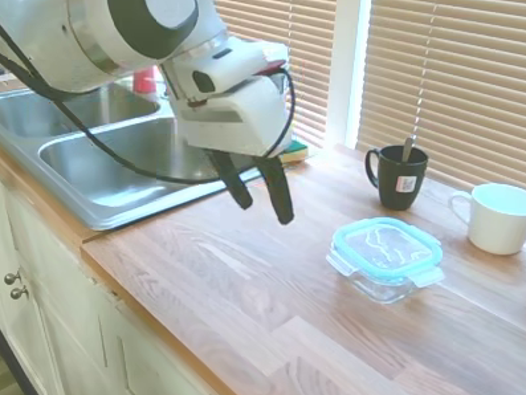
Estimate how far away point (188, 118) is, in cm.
64.2
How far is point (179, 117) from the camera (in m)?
0.663
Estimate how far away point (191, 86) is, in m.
0.537
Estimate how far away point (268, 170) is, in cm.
57.4
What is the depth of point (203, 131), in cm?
62.9
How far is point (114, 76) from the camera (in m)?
0.479
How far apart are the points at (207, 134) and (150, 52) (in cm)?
18.6
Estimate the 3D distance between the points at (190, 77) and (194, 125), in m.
0.115
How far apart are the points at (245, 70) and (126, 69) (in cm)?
11.4
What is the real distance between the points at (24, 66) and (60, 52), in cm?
4.5
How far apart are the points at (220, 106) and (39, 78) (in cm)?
18.1
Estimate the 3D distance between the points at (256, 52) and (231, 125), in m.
0.083
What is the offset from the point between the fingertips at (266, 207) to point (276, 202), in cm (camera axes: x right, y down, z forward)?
0.8, -0.6, -5.7
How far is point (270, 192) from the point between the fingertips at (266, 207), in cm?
6.3
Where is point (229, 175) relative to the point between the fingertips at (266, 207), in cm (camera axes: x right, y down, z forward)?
-4.7, -4.1, 1.1
